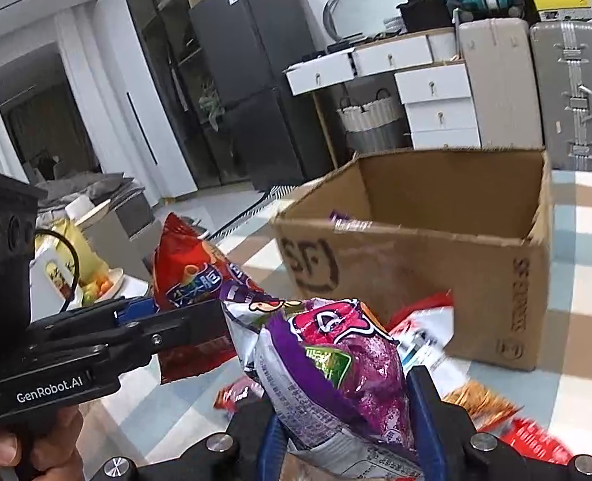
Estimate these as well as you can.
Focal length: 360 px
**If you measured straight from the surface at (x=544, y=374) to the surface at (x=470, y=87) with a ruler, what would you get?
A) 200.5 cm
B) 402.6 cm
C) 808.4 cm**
A

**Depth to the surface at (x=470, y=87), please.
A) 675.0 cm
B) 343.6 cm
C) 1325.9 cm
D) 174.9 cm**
D

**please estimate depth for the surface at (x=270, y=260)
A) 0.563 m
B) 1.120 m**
A

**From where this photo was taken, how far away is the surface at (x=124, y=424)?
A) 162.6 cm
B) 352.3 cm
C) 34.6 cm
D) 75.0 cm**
C

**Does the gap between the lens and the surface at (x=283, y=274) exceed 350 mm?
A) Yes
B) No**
A

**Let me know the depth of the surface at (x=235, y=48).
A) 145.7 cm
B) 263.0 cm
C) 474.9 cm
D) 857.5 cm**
B

